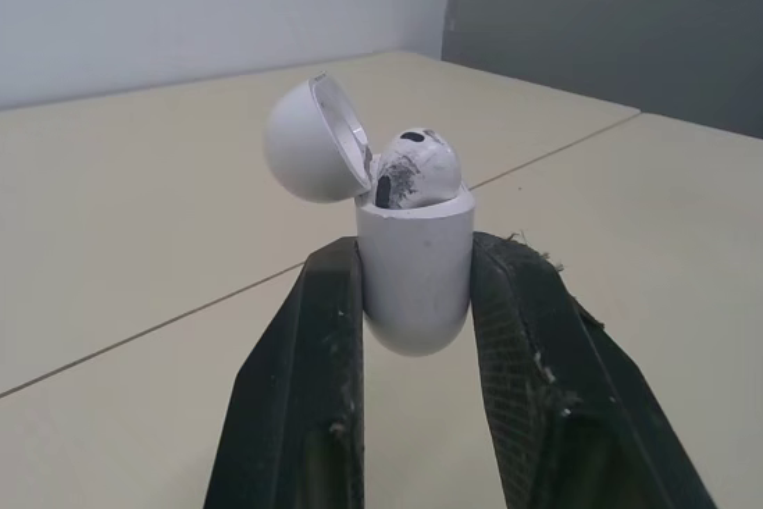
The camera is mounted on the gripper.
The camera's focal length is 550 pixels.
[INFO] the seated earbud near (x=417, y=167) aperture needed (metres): 0.013
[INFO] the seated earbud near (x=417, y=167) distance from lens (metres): 0.085
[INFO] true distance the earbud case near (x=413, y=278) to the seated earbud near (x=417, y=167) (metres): 0.017
